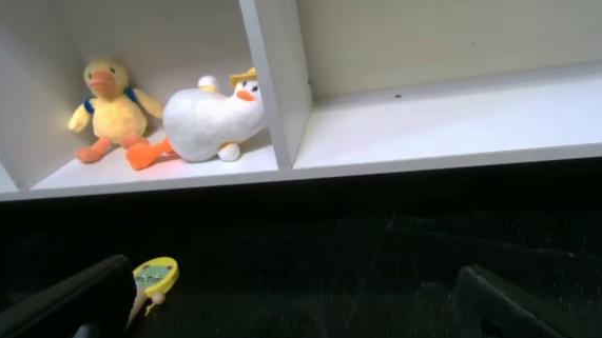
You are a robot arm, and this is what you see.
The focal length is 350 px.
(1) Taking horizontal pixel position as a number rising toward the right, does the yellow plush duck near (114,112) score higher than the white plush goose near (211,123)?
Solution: no
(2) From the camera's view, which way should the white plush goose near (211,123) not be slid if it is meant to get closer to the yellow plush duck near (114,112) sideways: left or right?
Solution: right
